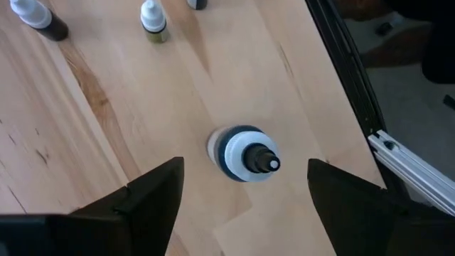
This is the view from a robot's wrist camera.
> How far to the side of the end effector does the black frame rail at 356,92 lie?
11.7 cm to the right
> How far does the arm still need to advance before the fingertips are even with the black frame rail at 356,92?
~13.3 cm
